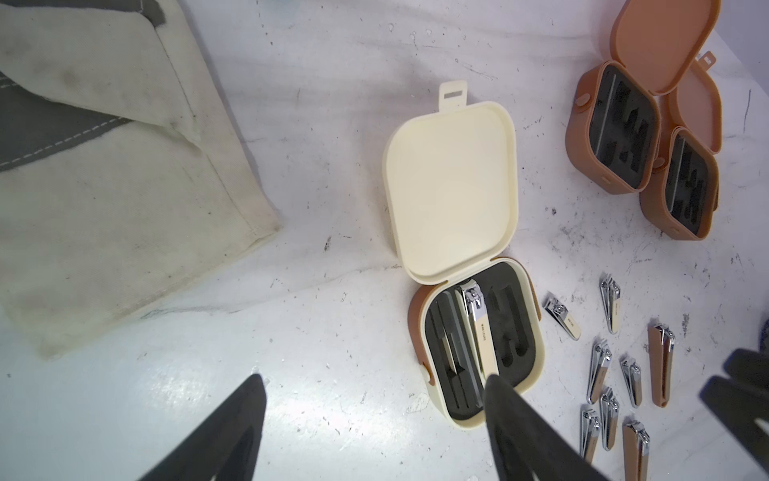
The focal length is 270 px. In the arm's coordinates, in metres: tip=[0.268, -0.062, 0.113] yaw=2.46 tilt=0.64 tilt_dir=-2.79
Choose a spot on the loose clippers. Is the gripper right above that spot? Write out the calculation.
Loose clippers: pixel (563, 315)
Spot straight below the gripper: (329, 325)
Gap right in the picture ≈ 0.214 m
Gap up in the picture ≈ -0.009 m, after correcting for the viewing angle (in raw pixels, the point is above the landing spot)
Picture right, in the arm's axes = (cos(yaw), sin(yaw)) = (cos(2.46), sin(2.46)) = (-0.777, 0.630)
Picture up, in the arm's axes = (-sin(yaw), cos(yaw)) = (-0.630, -0.777)
Move = gap right × picture right + gap up × picture up = 0.214 × (-0.777, 0.630) + (-0.009) × (-0.630, -0.777) = (-0.161, 0.142) m
New position = tip + move = (0.268, -0.062) + (-0.161, 0.142) = (0.107, 0.080) m
Length of the move = √((-0.161)² + 0.142²) = 0.215 m
Lined up (within 0.02 m)? 0.215 ≥ 0.02, so no
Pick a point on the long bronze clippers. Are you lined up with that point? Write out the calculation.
Long bronze clippers: pixel (661, 366)
Spot straight below the gripper: (329, 325)
Gap right in the picture ≈ 0.370 m
Gap up in the picture ≈ -0.074 m
Picture right, in the arm's axes = (cos(yaw), sin(yaw)) = (cos(2.46), sin(2.46)) = (-0.777, 0.630)
Picture up, in the arm's axes = (-sin(yaw), cos(yaw)) = (-0.630, -0.777)
Move = gap right × picture right + gap up × picture up = 0.370 × (-0.777, 0.630) + (-0.074) × (-0.630, -0.777) = (-0.241, 0.291) m
New position = tip + move = (0.268, -0.062) + (-0.241, 0.291) = (0.027, 0.229) m
Length of the move = √((-0.241)² + 0.291²) = 0.378 m
Lined up (within 0.02 m)? 0.378 ≥ 0.02, so no
